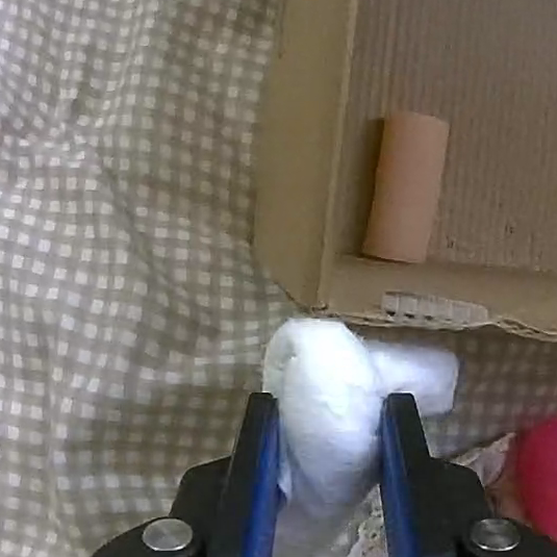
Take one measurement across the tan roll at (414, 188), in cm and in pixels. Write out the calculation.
Actual size ≈ 2.4 cm
Endpoints: (372, 182), (440, 193)
Size in the image = sqrt((440 - 372)^2 + (193 - 182)^2) = 69 px
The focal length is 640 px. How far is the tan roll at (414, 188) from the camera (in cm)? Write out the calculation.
Distance = focal length * actual size / size in the image = 640 * 2.4 / 69 = 22.3 cm
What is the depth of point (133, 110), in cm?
20.9
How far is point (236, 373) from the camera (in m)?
0.178
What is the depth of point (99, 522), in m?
0.164
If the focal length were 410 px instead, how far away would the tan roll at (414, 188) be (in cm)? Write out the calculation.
Distance = focal length * actual size / size in the image = 410 * 2.4 / 69 = 14.3 cm
